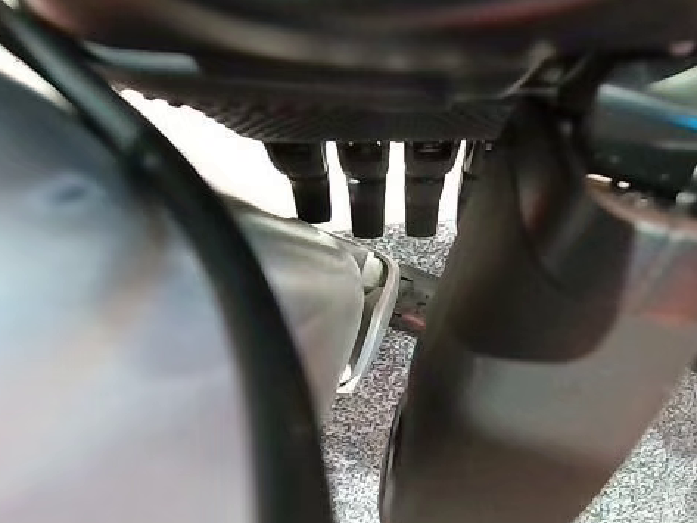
Query: depth of the point at (229, 308)
(Unit: centimeters)
Result: 6.9 centimetres.
Query: The point at (441, 296) or the point at (668, 329), which one's closer?
Result: The point at (668, 329).
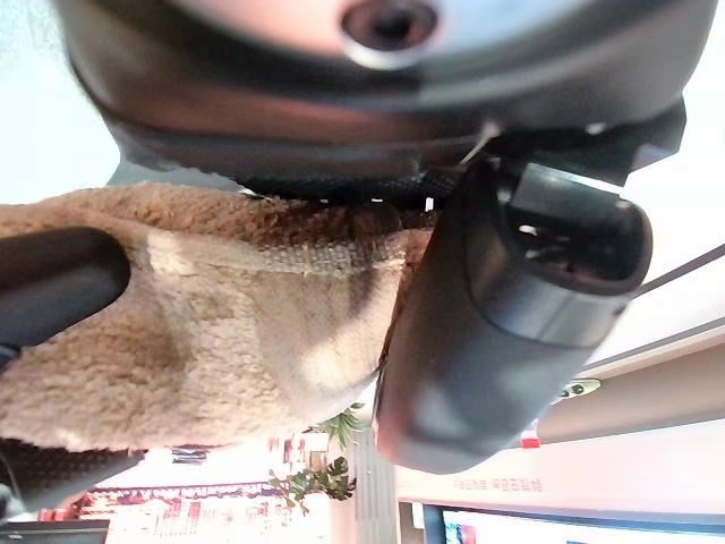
Query: depth of the point at (615, 300)
(Unit: centimeters)
Result: 4.9 centimetres.
Query: The point at (462, 133) or the point at (244, 184), which one's closer?
Result: The point at (462, 133).
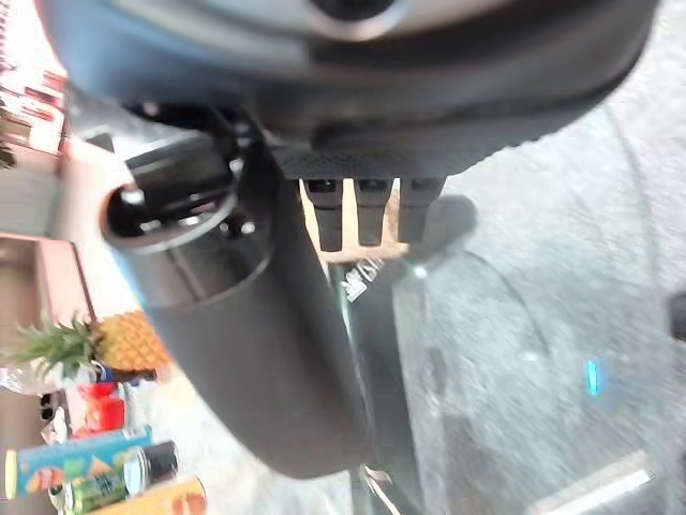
Query: depth of the point at (332, 365)
(Unit: centimeters)
Result: 7.4 centimetres.
Query: The point at (200, 445) or the point at (327, 336), which one's closer?
Result: The point at (327, 336).
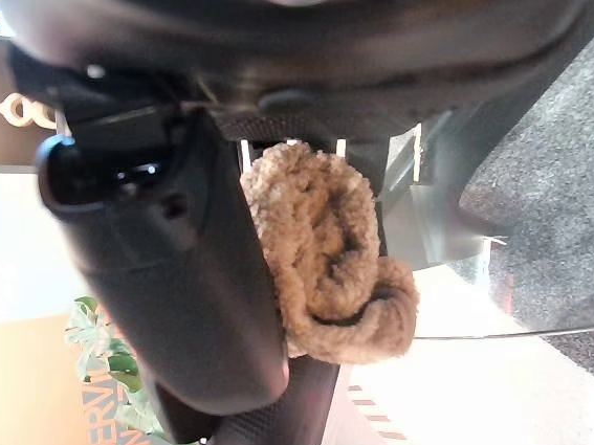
Query: depth of the point at (268, 148)
(Unit: centimeters)
Result: 8.8 centimetres.
Query: The point at (545, 240) or the point at (237, 303), which one's closer?
Result: The point at (237, 303).
